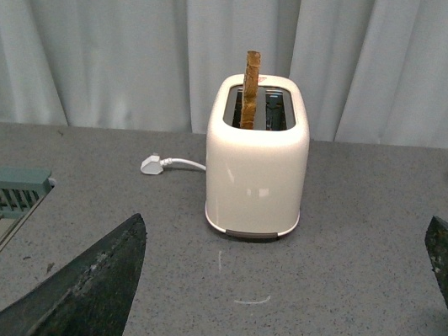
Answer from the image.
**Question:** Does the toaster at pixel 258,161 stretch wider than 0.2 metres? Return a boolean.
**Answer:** false

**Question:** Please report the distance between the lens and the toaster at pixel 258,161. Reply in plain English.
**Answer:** Approximately 0.389 metres.

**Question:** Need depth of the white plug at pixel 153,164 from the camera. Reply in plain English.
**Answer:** The depth is 0.575 metres.

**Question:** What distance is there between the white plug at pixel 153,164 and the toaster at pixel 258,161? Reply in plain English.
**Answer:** Roughly 0.256 metres in a straight line.

